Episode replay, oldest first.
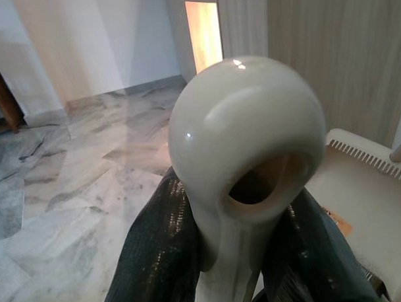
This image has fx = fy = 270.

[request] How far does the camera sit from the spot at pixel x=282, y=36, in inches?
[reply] around 25.3 inches
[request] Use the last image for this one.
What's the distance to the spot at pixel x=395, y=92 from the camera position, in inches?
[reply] around 31.7 inches
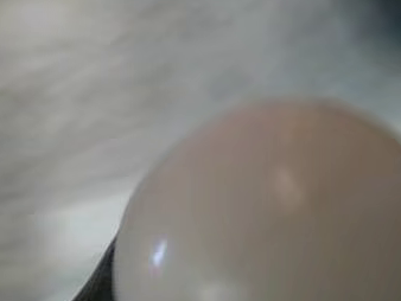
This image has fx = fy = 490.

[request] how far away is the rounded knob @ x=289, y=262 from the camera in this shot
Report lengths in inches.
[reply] around 2.8 inches
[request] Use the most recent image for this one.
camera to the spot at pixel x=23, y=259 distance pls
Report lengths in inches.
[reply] around 32.5 inches
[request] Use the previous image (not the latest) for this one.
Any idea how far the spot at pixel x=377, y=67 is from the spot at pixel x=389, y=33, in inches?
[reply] around 3.4 inches
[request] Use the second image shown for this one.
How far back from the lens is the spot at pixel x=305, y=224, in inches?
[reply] around 2.9 inches
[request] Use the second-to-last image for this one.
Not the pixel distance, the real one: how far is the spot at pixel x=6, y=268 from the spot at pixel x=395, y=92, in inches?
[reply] around 60.7 inches
